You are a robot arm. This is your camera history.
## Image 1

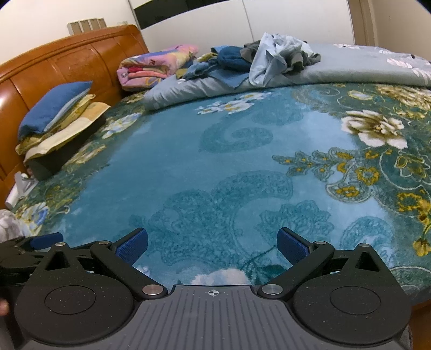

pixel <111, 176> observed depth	42 centimeters
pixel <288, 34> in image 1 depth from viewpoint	139 centimeters
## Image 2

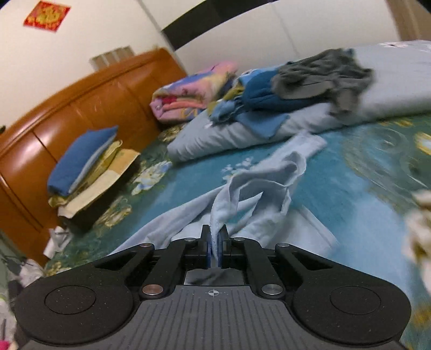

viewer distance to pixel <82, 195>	64 centimeters
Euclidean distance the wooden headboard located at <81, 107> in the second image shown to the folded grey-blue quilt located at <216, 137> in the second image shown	84 centimeters
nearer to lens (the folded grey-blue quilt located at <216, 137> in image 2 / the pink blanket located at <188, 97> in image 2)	the folded grey-blue quilt
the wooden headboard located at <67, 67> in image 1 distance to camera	77 centimeters
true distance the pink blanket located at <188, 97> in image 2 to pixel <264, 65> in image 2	89 centimeters
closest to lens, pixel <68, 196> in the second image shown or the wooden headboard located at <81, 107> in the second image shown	pixel <68, 196> in the second image shown
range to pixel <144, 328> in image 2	4 centimeters
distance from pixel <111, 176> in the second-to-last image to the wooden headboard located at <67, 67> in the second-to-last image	94 centimeters
